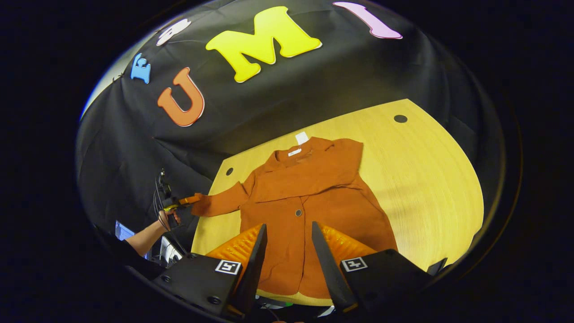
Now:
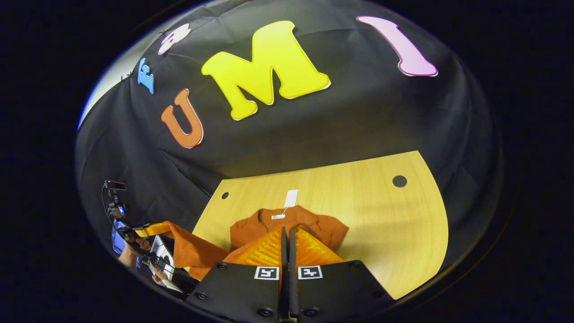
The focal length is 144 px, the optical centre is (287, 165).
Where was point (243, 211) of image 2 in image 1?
[256, 165]
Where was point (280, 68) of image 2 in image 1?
[279, 36]
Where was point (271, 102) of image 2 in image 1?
[273, 61]
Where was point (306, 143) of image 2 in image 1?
[307, 89]
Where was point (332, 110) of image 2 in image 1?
[323, 61]
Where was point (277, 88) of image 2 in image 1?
[278, 50]
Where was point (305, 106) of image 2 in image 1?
[302, 60]
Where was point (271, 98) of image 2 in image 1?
[273, 59]
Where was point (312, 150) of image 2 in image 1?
[313, 95]
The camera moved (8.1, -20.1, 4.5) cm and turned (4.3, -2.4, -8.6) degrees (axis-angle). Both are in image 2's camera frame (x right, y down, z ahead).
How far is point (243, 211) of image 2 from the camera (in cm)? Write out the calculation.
Same point in image 1: (256, 165)
Lens distortion: too large to triangulate
Depth by eye ≈ 60.4 cm
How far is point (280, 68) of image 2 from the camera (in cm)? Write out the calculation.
Same point in image 1: (279, 36)
Lens distortion: too large to triangulate
Depth by eye ≈ 29.0 cm
